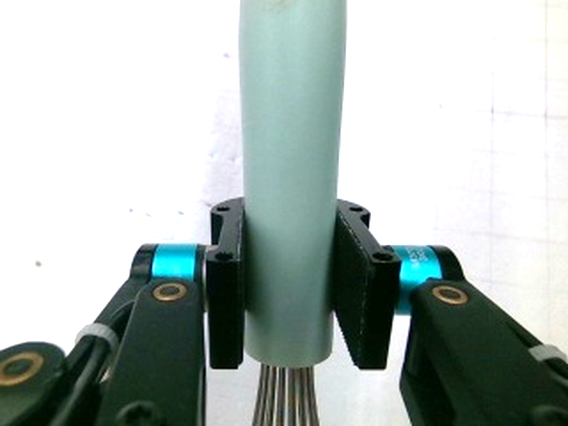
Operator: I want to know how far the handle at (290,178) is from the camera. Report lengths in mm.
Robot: 75
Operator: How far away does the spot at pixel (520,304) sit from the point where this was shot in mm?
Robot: 173
